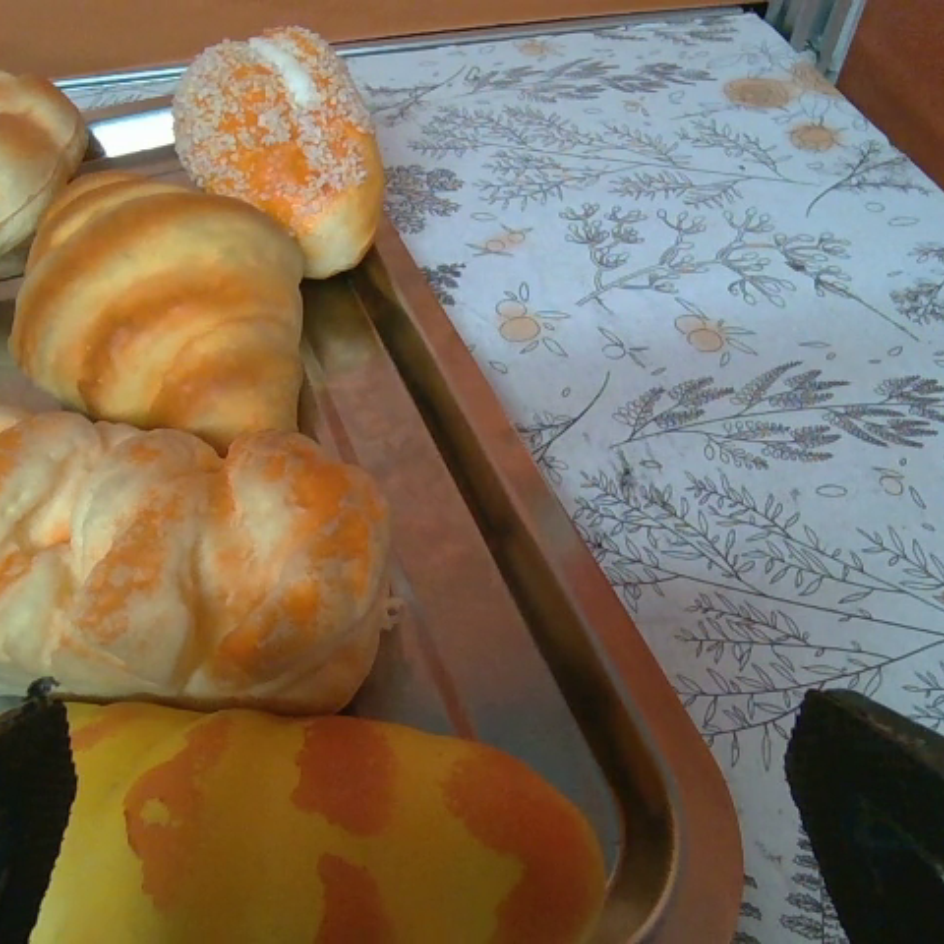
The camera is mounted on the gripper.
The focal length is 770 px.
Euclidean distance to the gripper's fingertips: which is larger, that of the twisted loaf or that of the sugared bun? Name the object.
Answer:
sugared bun
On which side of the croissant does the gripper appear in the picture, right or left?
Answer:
right
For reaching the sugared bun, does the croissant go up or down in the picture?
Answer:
up
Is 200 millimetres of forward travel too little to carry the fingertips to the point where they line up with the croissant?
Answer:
nope
